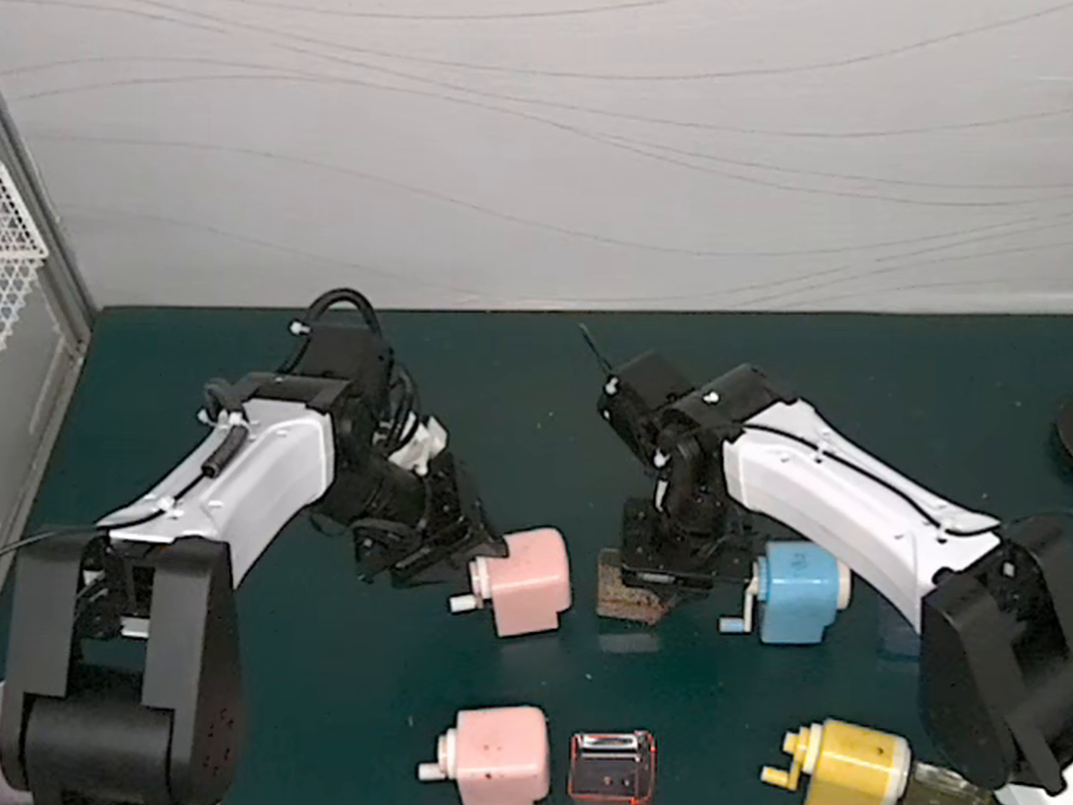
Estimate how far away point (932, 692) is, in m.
0.66
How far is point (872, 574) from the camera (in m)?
0.69
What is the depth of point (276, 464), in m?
0.67
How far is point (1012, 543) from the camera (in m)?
0.65
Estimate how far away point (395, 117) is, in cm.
108.5
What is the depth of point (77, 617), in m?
0.55
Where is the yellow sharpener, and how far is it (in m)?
(854, 777), 0.852 m
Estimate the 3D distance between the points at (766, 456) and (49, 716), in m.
0.42
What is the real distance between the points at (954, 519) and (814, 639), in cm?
35.0
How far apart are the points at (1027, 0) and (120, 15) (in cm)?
75.1
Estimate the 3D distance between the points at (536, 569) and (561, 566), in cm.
2.0
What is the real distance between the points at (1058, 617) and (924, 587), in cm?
7.4
